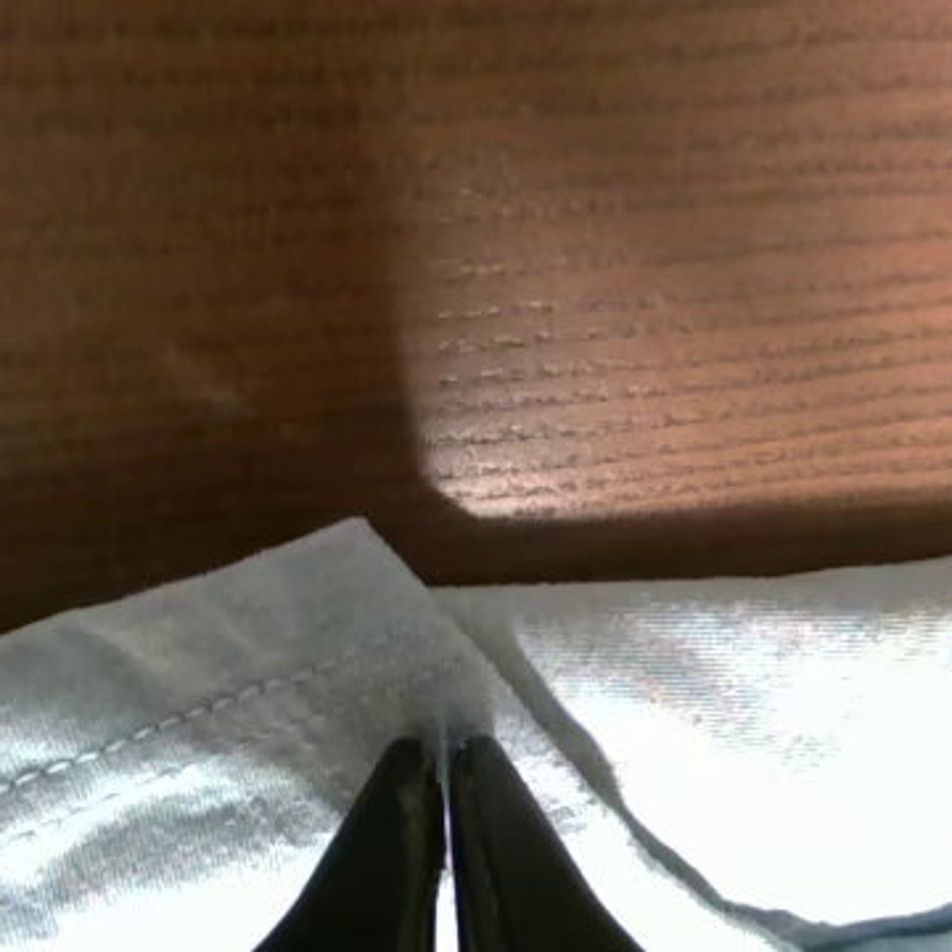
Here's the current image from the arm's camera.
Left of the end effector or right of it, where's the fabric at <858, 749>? Right.
